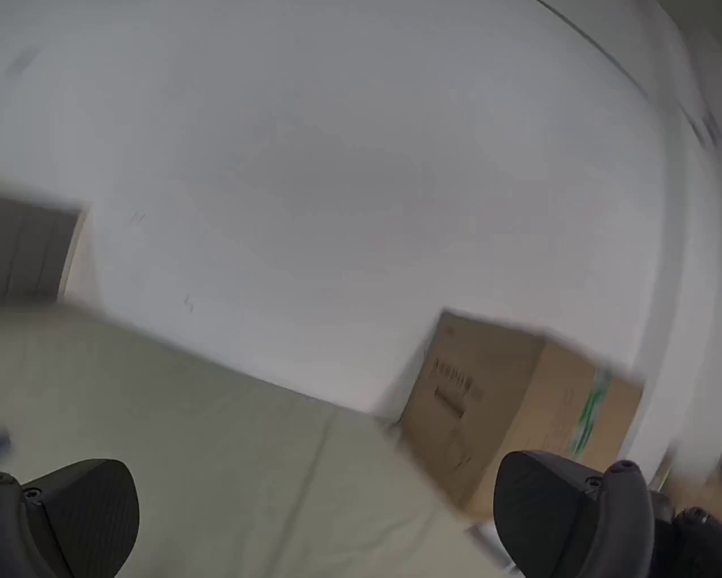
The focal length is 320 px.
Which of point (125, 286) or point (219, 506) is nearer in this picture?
point (219, 506)

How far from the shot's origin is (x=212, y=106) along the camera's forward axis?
1.046 m

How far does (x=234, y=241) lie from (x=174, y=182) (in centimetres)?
34.2

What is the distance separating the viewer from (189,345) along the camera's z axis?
3.481 feet

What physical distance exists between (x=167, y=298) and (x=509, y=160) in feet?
5.015

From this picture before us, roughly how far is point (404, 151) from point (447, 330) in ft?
2.304

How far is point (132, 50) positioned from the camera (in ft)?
3.110

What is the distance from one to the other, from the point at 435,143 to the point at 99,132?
1.410 metres

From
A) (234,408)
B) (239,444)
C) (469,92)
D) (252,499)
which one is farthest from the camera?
(469,92)

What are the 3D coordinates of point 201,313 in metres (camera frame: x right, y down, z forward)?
(-0.578, 0.084, 1.069)

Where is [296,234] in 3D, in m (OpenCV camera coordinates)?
(-0.228, -0.196, 1.130)

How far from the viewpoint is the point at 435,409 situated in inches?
39.25

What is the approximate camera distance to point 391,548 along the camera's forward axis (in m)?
0.450

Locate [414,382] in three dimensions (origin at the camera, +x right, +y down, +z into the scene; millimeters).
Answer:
(217, 365, 1238)

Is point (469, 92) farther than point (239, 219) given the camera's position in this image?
Yes

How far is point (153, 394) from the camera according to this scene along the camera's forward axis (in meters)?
0.650

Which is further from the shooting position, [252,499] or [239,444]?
[239,444]

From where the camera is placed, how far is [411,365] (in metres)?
1.233

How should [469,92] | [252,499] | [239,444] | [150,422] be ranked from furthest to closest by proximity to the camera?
[469,92] > [239,444] > [150,422] > [252,499]

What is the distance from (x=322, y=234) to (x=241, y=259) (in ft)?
1.005

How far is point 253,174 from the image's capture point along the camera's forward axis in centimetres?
109.1

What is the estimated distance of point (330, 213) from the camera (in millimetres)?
1151

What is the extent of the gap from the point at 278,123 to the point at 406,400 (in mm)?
1184
